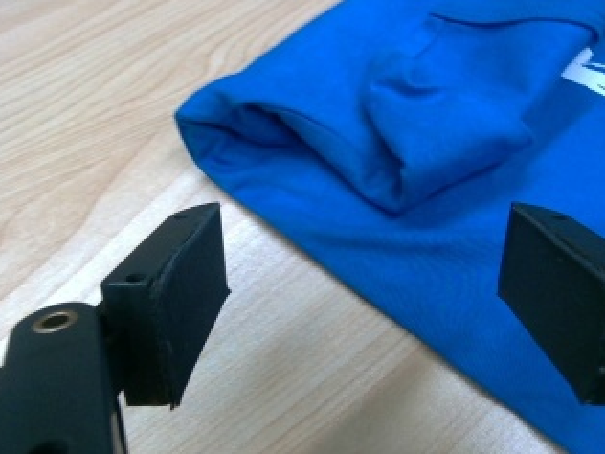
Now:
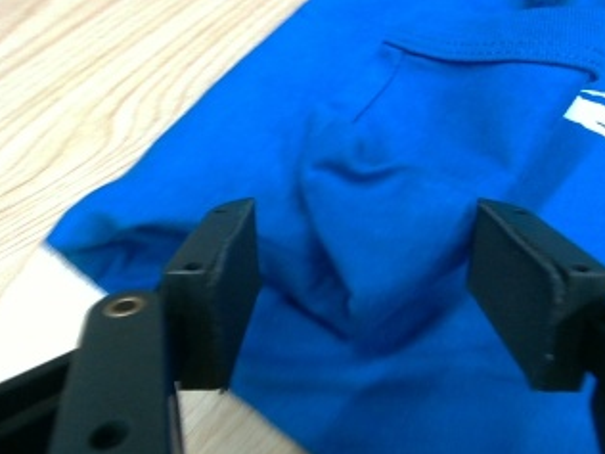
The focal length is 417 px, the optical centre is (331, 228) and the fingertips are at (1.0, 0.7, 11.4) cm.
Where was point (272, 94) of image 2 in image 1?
[343, 40]
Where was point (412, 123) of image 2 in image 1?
[451, 67]
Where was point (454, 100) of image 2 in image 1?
[485, 51]
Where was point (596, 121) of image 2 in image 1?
[598, 84]
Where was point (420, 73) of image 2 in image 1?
[458, 33]
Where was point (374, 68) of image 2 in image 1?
[421, 31]
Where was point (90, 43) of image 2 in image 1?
[193, 4]
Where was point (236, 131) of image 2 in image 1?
[316, 58]
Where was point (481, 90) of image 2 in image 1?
[506, 42]
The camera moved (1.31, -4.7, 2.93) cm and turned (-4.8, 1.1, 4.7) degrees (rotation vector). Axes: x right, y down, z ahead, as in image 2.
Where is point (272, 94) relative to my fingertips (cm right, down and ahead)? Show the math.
Same point in image 1: (343, 40)
Lens distortion: small
Corrected for the turn = (343, 40) rotated by (4.8, -1.1, -4.7) degrees = (318, -4)
Disparity in y = -4 − 94 = -98 px
Pixels from centre = -4 − 228 = -232 px
Depth = (focal length × move down − pixels from centre × move ahead) ÷ disparity = (417 × (-4.7) − (-232) × 2.93) ÷ (-98) = (-1959.9 − (-679.76)) ÷ (-98) = -1280.14 ÷ (-98) = 13.1 cm
Right of the camera = (x − centre x) × depth ÷ focal length = (272 − 331) × 13.1 ÷ 417 = -1.9 cm
Down from the camera = (y − centre y) × depth ÷ focal length = (94 − 228) × 13.1 ÷ 417 = -4.2 cm
From the fingertips = (right, down, depth) − fingertips = (-1.9, -4.2, 13.1) − (1.0, 0.7, 11.4) = (-2.9, -4.9, 1.7) cm
Between the fingers? no
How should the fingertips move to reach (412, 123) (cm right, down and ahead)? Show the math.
Same point in image 1: (451, 67)
Lens distortion: small
Corrected for the turn = (451, 67) rotated by (4.8, -1.1, -4.7) degrees = (431, 17)
Disparity in y = 17 − 123 = -106 px
Pixels from centre = 17 − 228 = -211 px
Depth = (focal length × move down − pixels from centre × move ahead) ÷ disparity = (417 × (-4.7) − (-211) × 2.93) ÷ (-106) = (-1959.9 − (-618.23)) ÷ (-106) = -1341.67 ÷ (-106) = 12.7 cm
Right of the camera = (x − centre x) × depth ÷ focal length = (412 − 331) × 12.7 ÷ 417 = 2.5 cm
Down from the camera = (y − centre y) × depth ÷ focal length = (123 − 228) × 12.7 ÷ 417 = -3.2 cm
From the fingertips = (right, down, depth) − fingertips = (2.5, -3.2, 12.7) − (1.0, 0.7, 11.4) = (1.5, -3.9, 1.3) cm
Between the fingers? no
